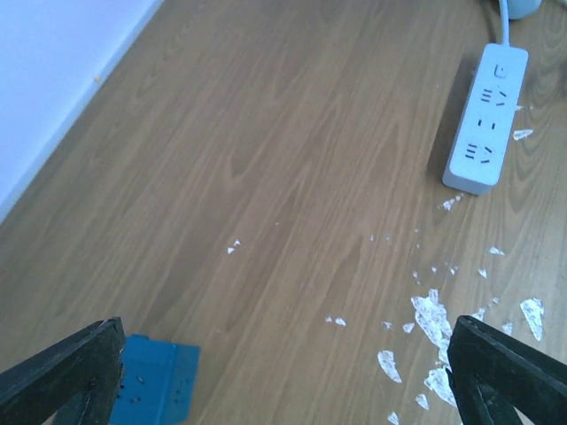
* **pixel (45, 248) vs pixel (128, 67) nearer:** pixel (45, 248)
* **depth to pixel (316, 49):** 17.0 in
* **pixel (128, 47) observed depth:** 18.6 in
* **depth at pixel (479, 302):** 11.8 in
